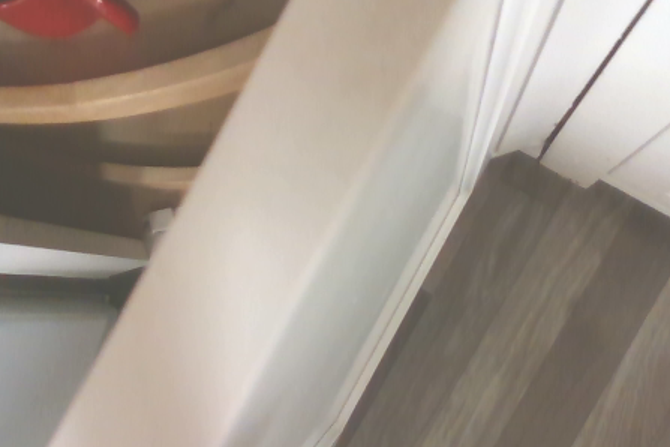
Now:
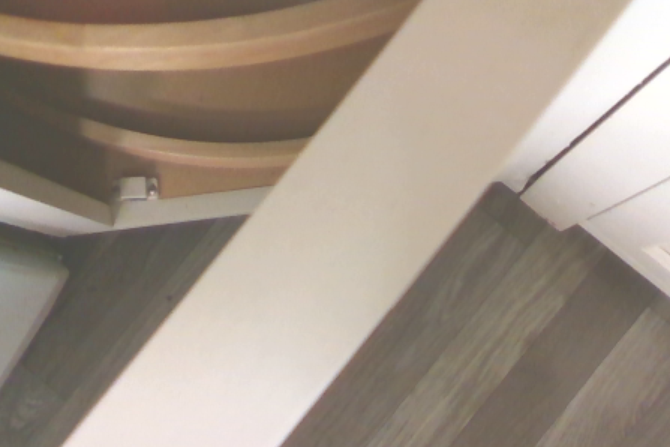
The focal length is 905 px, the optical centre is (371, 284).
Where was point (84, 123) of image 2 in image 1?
[106, 169]
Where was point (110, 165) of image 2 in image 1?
[137, 203]
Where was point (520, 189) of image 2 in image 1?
[538, 154]
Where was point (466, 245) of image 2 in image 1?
[494, 219]
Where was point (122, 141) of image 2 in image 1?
[144, 178]
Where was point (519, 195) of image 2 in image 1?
[538, 160]
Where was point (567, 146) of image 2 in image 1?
[571, 105]
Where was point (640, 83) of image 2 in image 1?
[622, 37]
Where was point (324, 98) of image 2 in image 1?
hidden
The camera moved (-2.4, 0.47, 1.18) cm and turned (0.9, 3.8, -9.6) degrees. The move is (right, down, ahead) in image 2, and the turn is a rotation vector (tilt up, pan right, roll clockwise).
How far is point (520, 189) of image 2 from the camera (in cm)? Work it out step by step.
In image 1: (538, 154)
Lens distortion: small
Corrected for the turn = (538, 154) rotated by (-0.9, -3.8, 9.6) degrees = (494, 194)
Shift in x = 494 − 520 = -26 px
Pixels from centre = 494 − 371 = 123 px
Depth = (focal length × move right − pixels from centre × move ahead) ÷ shift = (905 × (-2.4) − 123 × 1.18) ÷ (-26) = (-2172 − 145.14) ÷ (-26) = -2317.14 ÷ (-26) = 89.1 cm
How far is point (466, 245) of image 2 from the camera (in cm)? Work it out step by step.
In image 1: (494, 219)
Lens distortion: small
Corrected for the turn = (494, 219) rotated by (-0.9, -3.8, 9.6) degrees = (441, 250)
Shift in x = 441 − 466 = -25 px
Pixels from centre = 441 − 371 = 70 px
Depth = (focal length × move right − pixels from centre × move ahead) ÷ shift = (905 × (-2.4) − 70 × 1.18) ÷ (-25) = (-2172 − 82.6) ÷ (-25) = -2254.6 ÷ (-25) = 90.2 cm
